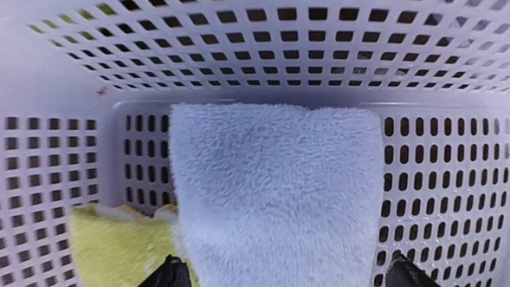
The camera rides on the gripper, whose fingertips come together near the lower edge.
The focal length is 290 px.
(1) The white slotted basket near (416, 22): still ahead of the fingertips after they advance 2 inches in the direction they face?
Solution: nope
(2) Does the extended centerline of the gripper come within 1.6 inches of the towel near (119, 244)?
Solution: nope
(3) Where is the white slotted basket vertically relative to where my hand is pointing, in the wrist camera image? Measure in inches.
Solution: 3.2 up
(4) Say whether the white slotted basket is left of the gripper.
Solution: nope
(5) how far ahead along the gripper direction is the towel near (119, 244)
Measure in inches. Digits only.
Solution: 0.7
